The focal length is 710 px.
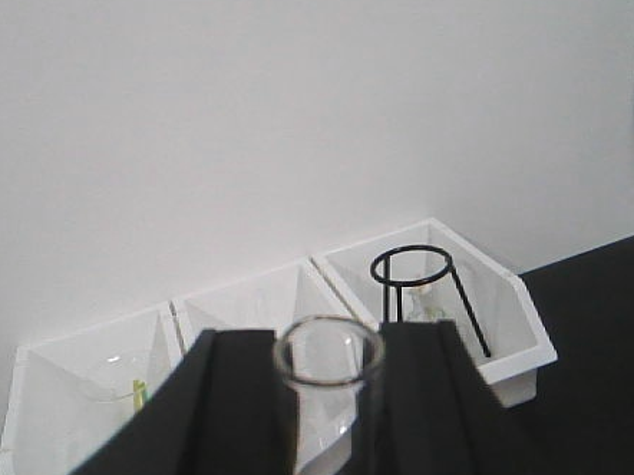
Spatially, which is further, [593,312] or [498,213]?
[498,213]

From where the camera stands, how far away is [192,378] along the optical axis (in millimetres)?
99

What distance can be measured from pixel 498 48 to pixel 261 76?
0.273 metres

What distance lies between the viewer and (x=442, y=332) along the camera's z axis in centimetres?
11.5

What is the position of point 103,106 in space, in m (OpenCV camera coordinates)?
(-0.203, -0.125, 0.673)

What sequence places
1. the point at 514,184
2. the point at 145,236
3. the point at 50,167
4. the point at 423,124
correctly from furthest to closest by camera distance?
1. the point at 514,184
2. the point at 423,124
3. the point at 145,236
4. the point at 50,167

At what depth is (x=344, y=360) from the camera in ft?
0.345

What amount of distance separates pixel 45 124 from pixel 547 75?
549 millimetres

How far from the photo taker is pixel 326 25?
28.00 inches

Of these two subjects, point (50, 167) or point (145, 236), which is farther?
point (145, 236)

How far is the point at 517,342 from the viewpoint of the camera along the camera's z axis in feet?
2.212

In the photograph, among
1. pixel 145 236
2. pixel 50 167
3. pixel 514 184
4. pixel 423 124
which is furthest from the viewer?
pixel 514 184

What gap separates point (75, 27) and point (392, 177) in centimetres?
36.4

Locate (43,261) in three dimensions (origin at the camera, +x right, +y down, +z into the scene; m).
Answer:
(-0.270, 0.024, 0.708)

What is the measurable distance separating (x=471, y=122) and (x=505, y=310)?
23.4cm

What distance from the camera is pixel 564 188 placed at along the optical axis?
0.876 m

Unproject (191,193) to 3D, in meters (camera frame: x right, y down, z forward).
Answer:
(-0.129, -0.046, 0.730)

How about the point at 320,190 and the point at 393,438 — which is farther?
the point at 320,190

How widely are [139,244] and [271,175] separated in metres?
0.154

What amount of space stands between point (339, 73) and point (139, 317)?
33.0cm

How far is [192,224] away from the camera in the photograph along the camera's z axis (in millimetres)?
743

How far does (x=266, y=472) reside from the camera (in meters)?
0.086

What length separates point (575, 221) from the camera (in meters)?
0.900
